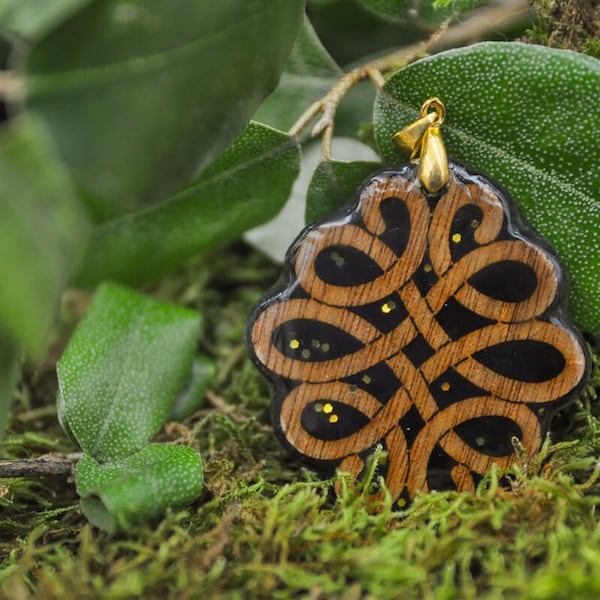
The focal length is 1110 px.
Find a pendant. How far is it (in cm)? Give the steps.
Location: (418, 327)
Edges: (376, 498), (442, 105)
Apparent span = √((442 − 376)² + (498 − 105)²) = 399 px
Actual span ≈ 4.9 cm
Depth = focal length × actual span / apparent span = 1110 × 4.9 / 399 = 13.6 cm
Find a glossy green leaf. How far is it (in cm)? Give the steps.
Location: (200, 211)
Edges: (82, 283), (298, 149)
Apparent span = √((298 − 82)² + (283 − 149)²) = 254 px
Actual span ≈ 3.5 cm
Depth = focal length × actual span / apparent span = 1110 × 3.5 / 254 = 15.3 cm
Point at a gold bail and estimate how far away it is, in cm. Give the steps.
Location: (427, 145)
Edges: (423, 103), (432, 193)
Apparent span = √((432 − 423)² + (193 − 103)²) = 90 px
Actual span ≈ 1.1 cm
Depth = focal length × actual span / apparent span = 1110 × 1.1 / 90 = 13.6 cm
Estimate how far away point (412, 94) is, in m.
0.14
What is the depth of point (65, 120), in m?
0.12
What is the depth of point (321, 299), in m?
0.14
